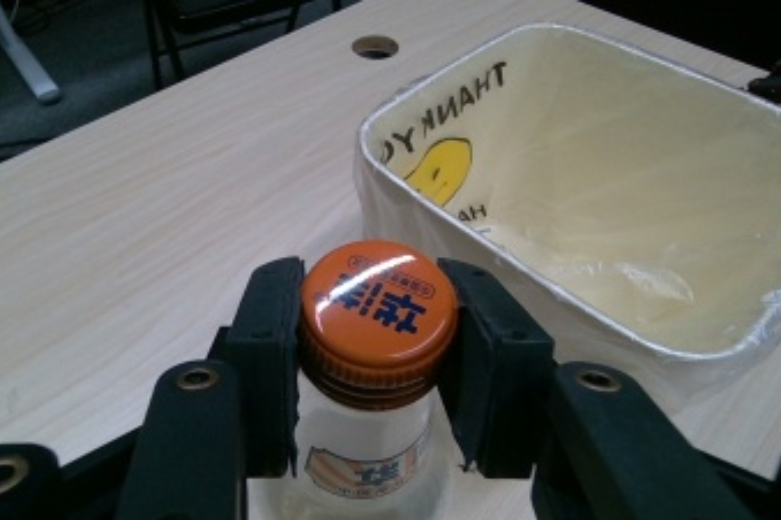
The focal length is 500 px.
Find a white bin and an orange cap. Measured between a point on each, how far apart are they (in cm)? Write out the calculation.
White bin: pixel (570, 166), depth ~ 30.3 cm
Orange cap: pixel (376, 293), depth ~ 9.2 cm
Offset across the image ~ 15.5 cm
Depth offset = 30.3 - 9.2 = 21.1 cm
Total distance = sqrt(offset across the image**2 + depth offset**2) = sqrt(15.5**2 + 21.1**2) = 26.2 cm
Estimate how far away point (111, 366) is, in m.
0.306
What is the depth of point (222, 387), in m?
0.069
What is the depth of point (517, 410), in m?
0.077
